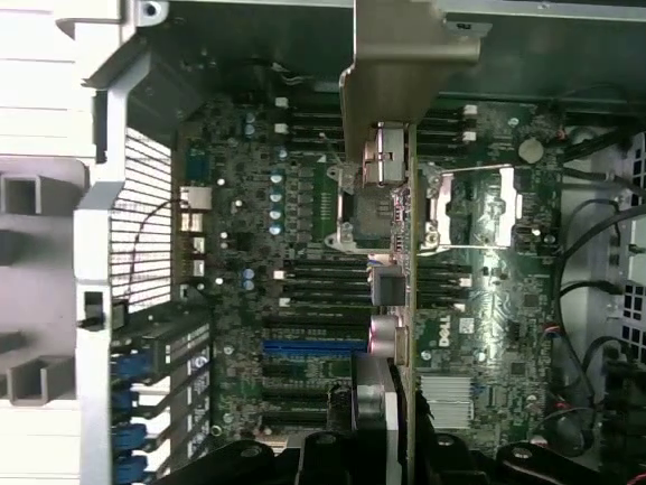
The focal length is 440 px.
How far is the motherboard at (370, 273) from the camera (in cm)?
35.7
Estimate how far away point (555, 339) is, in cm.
37.4
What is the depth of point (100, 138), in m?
0.224
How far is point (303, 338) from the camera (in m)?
0.366
